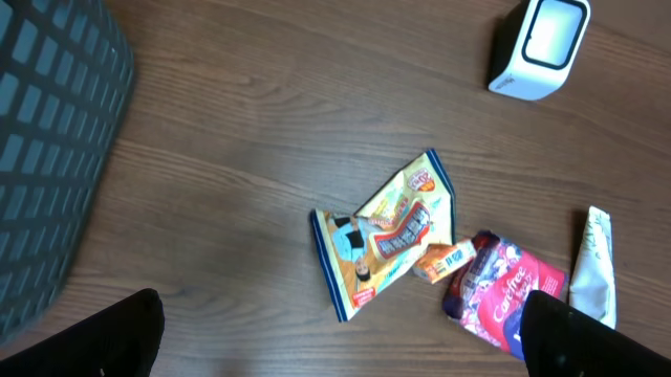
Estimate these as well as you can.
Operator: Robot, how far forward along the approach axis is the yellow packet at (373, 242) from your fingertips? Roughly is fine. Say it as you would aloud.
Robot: twenty-eight centimetres
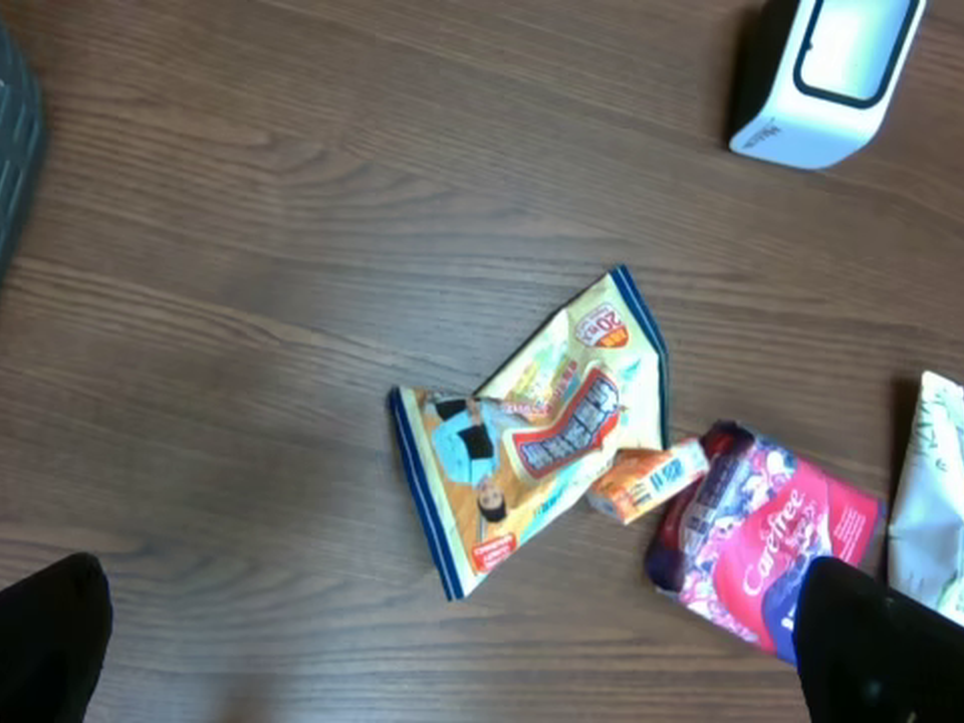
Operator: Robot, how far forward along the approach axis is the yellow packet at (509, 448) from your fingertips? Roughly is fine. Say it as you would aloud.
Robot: twenty-eight centimetres
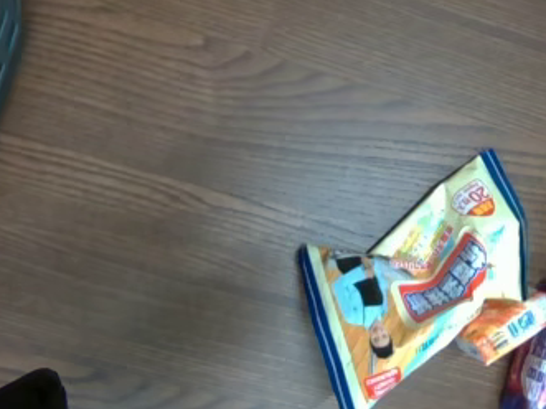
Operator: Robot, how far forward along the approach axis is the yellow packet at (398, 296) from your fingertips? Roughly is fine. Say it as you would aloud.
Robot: twenty-eight centimetres
